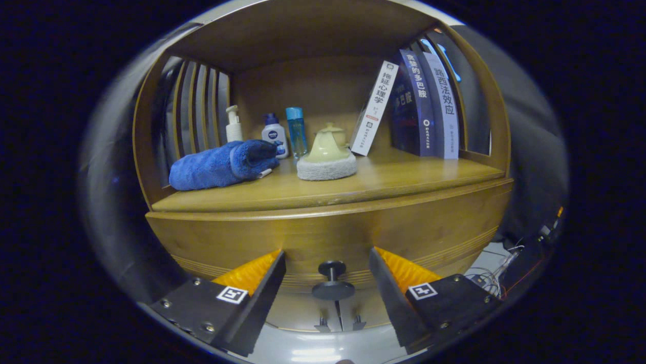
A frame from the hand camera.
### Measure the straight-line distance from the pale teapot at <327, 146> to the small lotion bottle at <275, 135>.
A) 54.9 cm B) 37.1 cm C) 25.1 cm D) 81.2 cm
C

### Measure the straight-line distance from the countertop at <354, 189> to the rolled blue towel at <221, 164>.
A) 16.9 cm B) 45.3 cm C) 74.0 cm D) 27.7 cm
A

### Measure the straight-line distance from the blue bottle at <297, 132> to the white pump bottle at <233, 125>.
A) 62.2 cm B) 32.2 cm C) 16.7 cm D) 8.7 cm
C

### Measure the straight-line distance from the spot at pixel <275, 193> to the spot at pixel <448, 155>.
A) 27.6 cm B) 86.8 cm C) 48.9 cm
A

